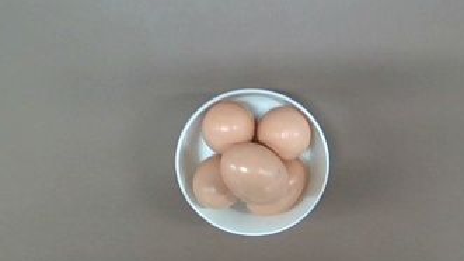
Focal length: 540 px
To pick up the egg at (x=254, y=171), how wide is it across?
It measures about 5.3 centimeters.
Tell me the distance from the viewpoint to the egg at (x=254, y=171).
39.2 centimeters or so.
